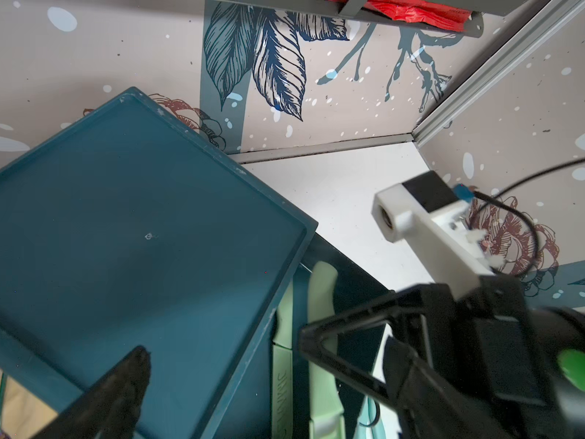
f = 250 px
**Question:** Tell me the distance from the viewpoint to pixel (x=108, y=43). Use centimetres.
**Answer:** about 27.2 centimetres

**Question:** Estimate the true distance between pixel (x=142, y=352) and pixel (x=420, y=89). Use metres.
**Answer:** about 0.776 metres

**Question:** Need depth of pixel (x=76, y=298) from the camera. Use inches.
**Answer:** about 5.3 inches

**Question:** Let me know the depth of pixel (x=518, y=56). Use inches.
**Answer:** about 23.1 inches

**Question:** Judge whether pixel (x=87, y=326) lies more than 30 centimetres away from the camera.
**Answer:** no

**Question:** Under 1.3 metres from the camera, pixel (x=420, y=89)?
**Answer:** yes

